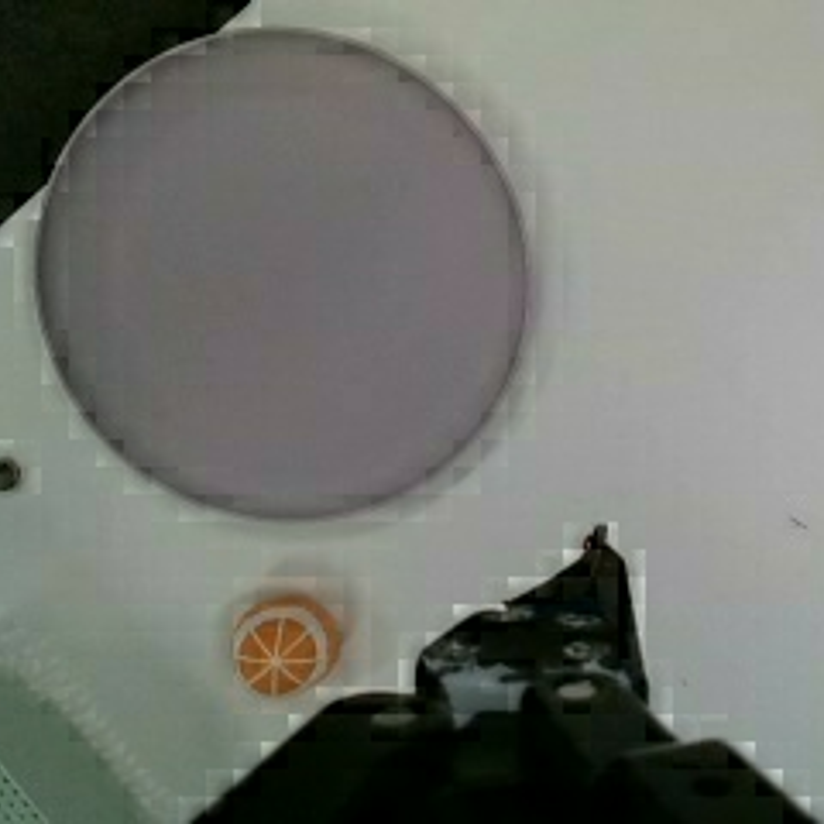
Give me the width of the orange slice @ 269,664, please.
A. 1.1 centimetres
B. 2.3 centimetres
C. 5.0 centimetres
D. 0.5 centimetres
C.

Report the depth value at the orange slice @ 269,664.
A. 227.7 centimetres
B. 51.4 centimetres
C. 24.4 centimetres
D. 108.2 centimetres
B.

